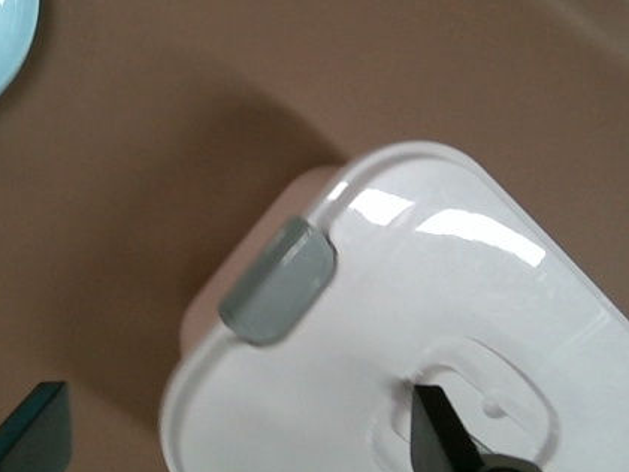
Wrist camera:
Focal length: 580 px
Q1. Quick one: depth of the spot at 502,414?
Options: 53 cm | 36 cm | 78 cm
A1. 36 cm

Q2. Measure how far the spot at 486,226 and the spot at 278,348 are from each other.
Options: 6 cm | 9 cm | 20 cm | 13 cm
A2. 13 cm

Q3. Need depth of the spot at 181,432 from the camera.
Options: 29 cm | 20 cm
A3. 29 cm

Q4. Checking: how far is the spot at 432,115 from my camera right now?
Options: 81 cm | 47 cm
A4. 47 cm

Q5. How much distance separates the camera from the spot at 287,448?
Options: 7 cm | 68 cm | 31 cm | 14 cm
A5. 31 cm

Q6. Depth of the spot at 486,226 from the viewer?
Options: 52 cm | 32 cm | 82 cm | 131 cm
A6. 32 cm

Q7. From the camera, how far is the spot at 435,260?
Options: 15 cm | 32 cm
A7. 32 cm

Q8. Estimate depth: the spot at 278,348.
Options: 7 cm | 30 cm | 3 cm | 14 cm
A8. 30 cm

